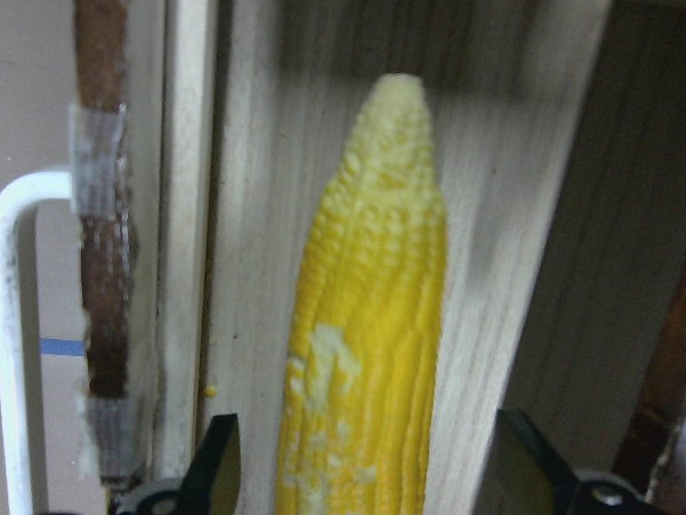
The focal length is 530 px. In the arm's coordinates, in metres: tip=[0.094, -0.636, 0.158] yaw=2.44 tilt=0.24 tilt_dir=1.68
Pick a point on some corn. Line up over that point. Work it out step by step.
Corn: pixel (364, 337)
Spot straight below the gripper: (364, 432)
Gap right in the picture ≈ -0.003 m
Gap up in the picture ≈ 0.037 m
Picture right, in the arm's axes = (cos(yaw), sin(yaw)) = (cos(2.44), sin(2.44)) = (-0.764, 0.645)
Picture up, in the arm's axes = (-sin(yaw), cos(yaw)) = (-0.645, -0.764)
Move = gap right × picture right + gap up × picture up = -0.003 × (-0.764, 0.645) + 0.037 × (-0.645, -0.764) = (-0.022, -0.030) m
Target = tip + move = (0.094, -0.636) + (-0.022, -0.030) = (0.072, -0.666) m
Distance to move = √((-0.022)² + (-0.030)²) = 0.037 m
Lined up already (within 0.02 m)? 0.037 ≥ 0.02, so no
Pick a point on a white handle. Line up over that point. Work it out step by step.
White handle: pixel (13, 260)
Spot straight below the gripper: (364, 432)
Gap right in the picture ≈ -0.092 m
Gap up in the picture ≈ 0.060 m
Picture right, in the arm's axes = (cos(yaw), sin(yaw)) = (cos(2.44), sin(2.44)) = (-0.764, 0.645)
Picture up, in the arm's axes = (-sin(yaw), cos(yaw)) = (-0.645, -0.764)
Move = gap right × picture right + gap up × picture up = -0.092 × (-0.764, 0.645) + 0.060 × (-0.645, -0.764) = (0.032, -0.105) m
Target = tip + move = (0.094, -0.636) + (0.032, -0.105) = (0.126, -0.741) m
Distance to move = √(0.032² + (-0.105)²) = 0.110 m
Lined up already (within 0.02 m)? 0.110 ≥ 0.02, so no
